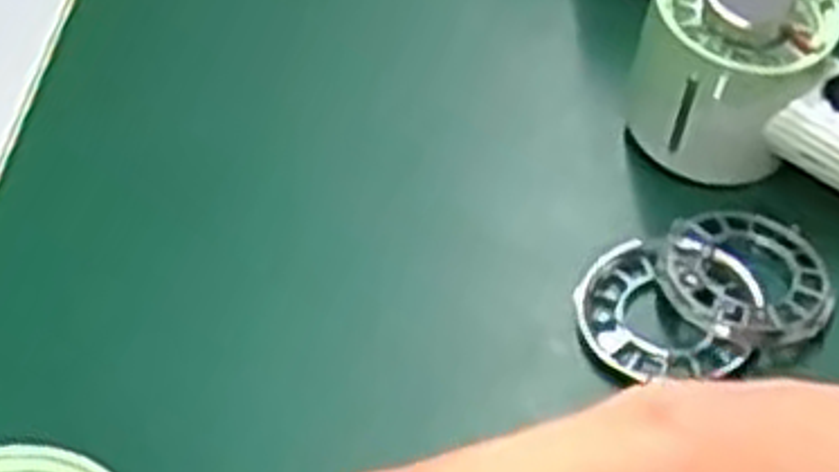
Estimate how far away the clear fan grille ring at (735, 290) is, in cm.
49.2
